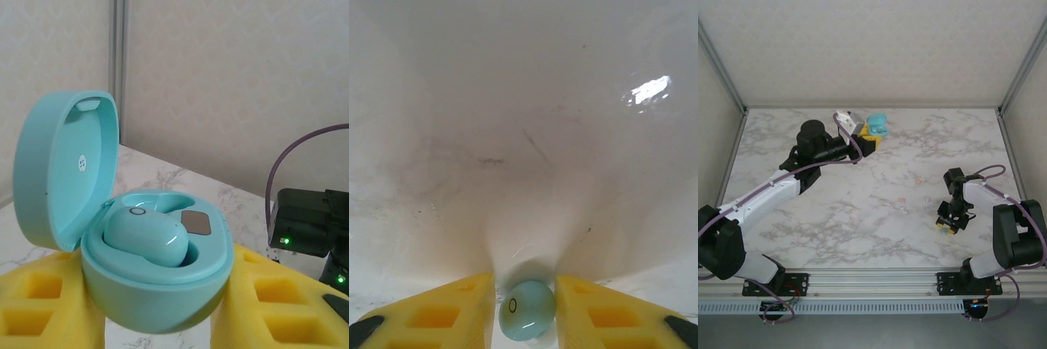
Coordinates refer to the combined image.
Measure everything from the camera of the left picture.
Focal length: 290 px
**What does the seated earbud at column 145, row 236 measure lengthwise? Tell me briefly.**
Best guess, 2.1 centimeters.

